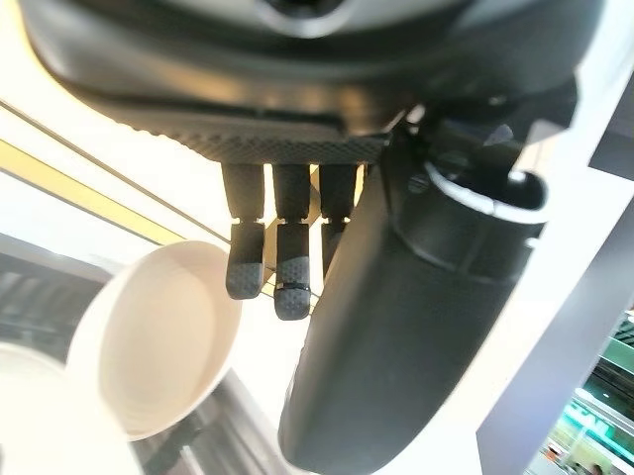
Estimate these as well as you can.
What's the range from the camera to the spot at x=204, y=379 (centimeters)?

Approximately 31.3 cm

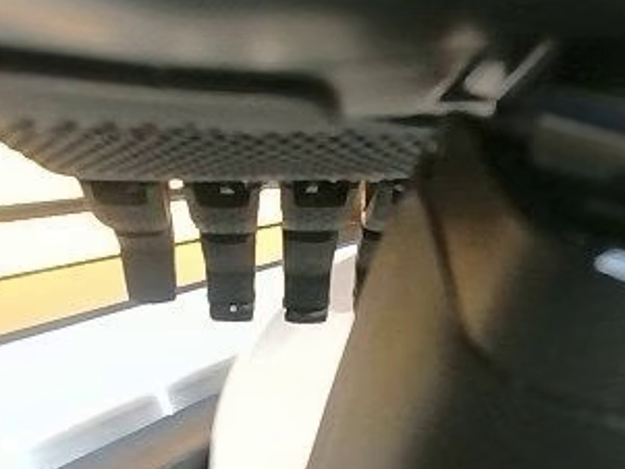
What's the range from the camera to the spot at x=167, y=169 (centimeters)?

Approximately 8.5 cm

